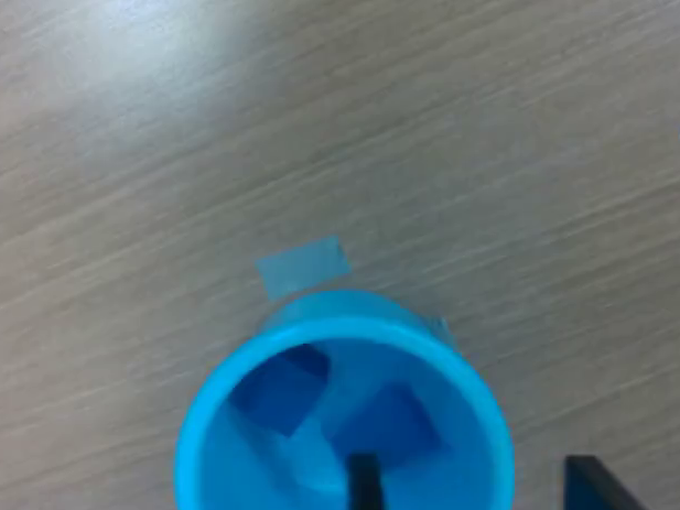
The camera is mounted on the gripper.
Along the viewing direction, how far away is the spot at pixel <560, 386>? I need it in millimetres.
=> 271 mm
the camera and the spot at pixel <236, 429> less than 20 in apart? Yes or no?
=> yes
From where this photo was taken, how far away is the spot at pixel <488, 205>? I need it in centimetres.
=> 25.8 cm
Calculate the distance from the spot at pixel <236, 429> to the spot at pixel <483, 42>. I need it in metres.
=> 0.167 m
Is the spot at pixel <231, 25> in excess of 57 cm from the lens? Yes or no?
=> no
